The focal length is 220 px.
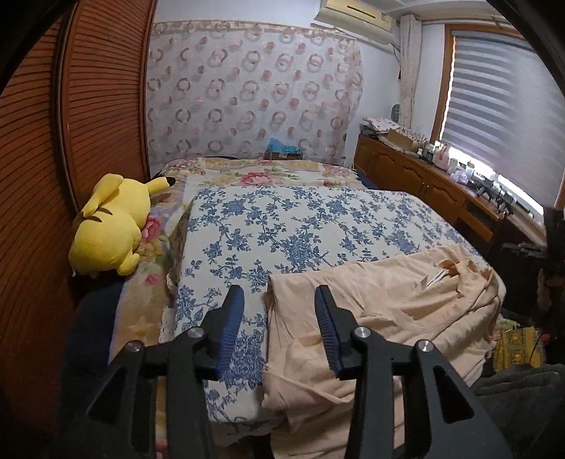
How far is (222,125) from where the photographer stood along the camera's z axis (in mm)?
1887

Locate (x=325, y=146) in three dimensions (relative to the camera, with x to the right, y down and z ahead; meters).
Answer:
(0.495, -0.970, 2.215)

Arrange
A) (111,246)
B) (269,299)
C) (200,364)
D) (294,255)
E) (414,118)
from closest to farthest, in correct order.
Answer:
(200,364)
(269,299)
(294,255)
(111,246)
(414,118)

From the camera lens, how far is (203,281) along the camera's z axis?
272 mm

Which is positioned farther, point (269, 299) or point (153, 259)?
point (153, 259)

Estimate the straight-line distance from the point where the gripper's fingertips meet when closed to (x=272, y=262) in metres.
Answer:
0.186

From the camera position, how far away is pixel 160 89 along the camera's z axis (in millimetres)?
1485

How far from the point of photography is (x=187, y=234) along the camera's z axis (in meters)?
0.347

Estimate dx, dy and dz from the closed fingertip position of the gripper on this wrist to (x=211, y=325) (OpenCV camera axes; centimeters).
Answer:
(-2.8, 0.2, -5.0)

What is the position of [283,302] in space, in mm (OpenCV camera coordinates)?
(3, 75, 232)

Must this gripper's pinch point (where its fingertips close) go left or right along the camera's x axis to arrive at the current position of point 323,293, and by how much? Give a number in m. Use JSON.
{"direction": "right", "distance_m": 0.022}

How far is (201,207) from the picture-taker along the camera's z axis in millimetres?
419

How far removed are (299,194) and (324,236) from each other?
167mm

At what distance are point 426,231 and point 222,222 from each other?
1.565 feet

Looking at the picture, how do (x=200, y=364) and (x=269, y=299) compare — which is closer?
(x=200, y=364)

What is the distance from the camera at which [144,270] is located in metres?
0.556

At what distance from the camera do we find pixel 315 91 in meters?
1.862

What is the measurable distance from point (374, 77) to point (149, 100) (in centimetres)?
240.6

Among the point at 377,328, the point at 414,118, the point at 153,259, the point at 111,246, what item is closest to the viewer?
the point at 377,328

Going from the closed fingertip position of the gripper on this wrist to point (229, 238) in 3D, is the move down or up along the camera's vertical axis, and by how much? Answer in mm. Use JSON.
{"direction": "up", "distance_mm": 29}

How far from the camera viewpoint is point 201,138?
6.253 feet

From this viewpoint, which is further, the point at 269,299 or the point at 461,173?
the point at 461,173

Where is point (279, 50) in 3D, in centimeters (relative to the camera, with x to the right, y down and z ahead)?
(-1.5, -178.4, 153.7)

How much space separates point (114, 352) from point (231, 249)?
1.309ft

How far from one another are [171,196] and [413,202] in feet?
3.051

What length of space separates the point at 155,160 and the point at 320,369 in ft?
7.731

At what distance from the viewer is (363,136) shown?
7.152ft
